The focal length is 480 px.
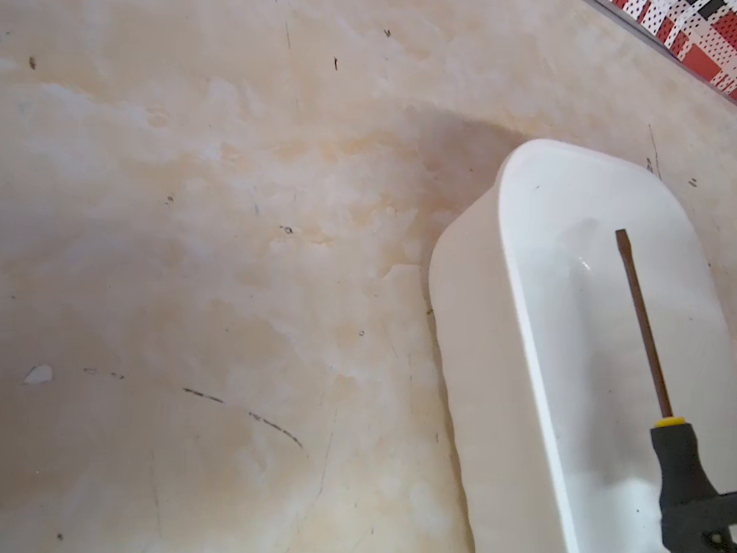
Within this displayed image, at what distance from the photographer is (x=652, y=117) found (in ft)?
1.53

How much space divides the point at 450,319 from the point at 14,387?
6.23 inches

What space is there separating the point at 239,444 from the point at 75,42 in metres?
0.15

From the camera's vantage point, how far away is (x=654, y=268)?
27.9 cm

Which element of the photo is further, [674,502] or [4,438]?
[674,502]

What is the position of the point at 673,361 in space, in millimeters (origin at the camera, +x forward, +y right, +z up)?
(264, 173, -45)

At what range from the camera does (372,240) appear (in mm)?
233

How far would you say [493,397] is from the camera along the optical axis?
0.18 metres

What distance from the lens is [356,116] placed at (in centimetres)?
25.7

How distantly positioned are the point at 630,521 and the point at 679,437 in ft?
0.28

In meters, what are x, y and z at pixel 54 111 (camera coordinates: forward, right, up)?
(0.183, -0.111, 0.054)

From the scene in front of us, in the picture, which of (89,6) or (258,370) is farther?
(89,6)

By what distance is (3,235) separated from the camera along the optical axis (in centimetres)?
16.1

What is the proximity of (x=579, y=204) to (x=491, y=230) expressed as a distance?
0.11m

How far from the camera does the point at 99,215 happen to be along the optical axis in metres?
0.18

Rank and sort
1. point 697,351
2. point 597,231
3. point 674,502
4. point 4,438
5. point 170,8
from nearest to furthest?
point 4,438, point 674,502, point 170,8, point 697,351, point 597,231

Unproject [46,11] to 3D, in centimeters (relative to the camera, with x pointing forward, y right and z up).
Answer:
(19.5, -11.9, 9.1)

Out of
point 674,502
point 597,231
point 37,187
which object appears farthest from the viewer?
point 597,231

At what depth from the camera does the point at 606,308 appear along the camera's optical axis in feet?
0.98

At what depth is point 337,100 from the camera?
25.5cm

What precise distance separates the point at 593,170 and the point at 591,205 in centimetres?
3.3

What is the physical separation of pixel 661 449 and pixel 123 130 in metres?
0.25

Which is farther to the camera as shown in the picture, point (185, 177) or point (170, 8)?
point (170, 8)
